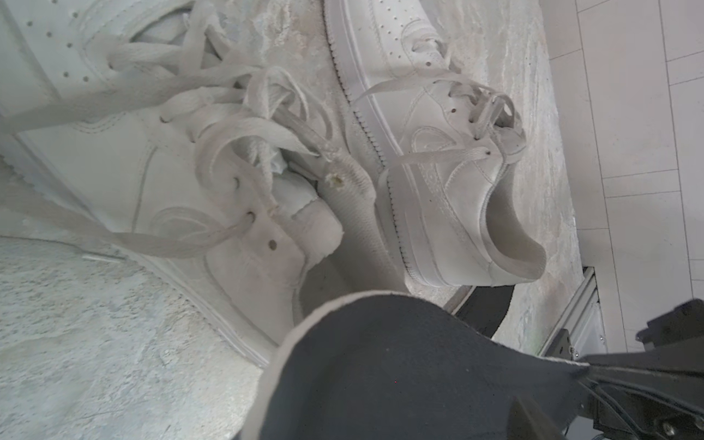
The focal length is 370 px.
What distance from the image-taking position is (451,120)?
254mm

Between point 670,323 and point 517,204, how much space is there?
301mm

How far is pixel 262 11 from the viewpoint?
0.843 feet

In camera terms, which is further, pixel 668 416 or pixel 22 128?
pixel 668 416

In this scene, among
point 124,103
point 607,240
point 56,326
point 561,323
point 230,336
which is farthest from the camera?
point 607,240

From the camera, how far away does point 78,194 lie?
0.556 feet

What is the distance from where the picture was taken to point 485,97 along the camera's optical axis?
9.76 inches

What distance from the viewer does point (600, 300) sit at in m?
0.738

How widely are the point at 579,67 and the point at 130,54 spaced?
2.405 feet

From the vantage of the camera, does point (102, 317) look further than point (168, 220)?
Yes

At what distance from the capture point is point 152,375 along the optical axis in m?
0.213

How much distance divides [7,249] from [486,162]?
0.251 m

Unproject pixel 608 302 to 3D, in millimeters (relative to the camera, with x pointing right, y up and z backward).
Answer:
(556, -168, -728)

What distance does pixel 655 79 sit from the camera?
0.555 metres

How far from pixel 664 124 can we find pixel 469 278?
1.828 feet

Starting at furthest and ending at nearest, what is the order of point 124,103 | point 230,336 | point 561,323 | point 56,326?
point 561,323 > point 230,336 > point 56,326 > point 124,103

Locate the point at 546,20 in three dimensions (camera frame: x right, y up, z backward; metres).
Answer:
(0.374, 0.357, -0.640)

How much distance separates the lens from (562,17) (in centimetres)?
62.2

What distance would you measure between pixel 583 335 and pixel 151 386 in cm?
69.2

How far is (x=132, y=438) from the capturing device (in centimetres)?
20.6

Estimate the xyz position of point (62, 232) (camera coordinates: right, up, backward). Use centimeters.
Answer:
(-13.2, -0.5, -19.1)

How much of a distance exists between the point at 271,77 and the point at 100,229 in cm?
10.0
